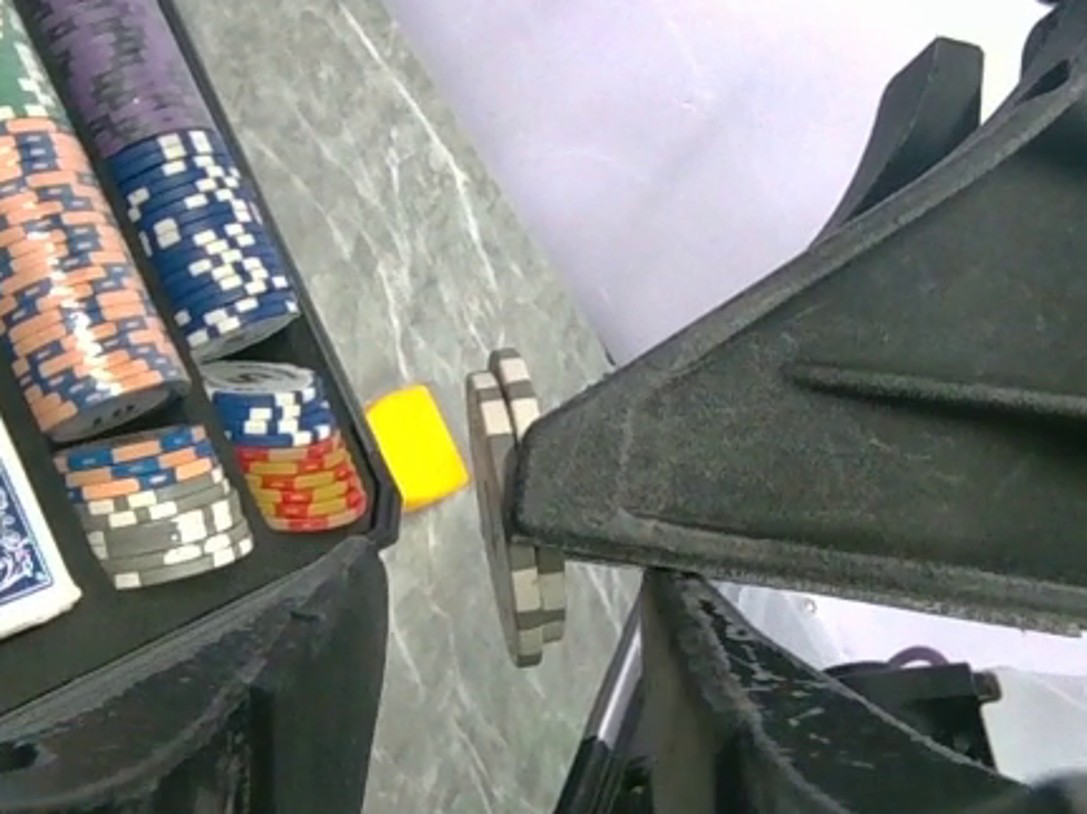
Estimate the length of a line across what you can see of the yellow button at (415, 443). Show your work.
Real size: about 4.3 cm
Opposite edges: (392, 393), (440, 498)
Apparent size = sqrt((440 - 392)^2 + (498 - 393)^2) = 115 px
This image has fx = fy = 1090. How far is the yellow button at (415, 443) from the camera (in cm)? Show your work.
Depth = focal length * real size / apparent size = 1090 * 4.3 / 115 = 40.8 cm
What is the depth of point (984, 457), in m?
0.130
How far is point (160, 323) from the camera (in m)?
0.257
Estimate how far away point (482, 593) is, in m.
0.437
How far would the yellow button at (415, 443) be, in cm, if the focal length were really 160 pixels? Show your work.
Depth = focal length * real size / apparent size = 160 * 4.3 / 115 = 6.0 cm
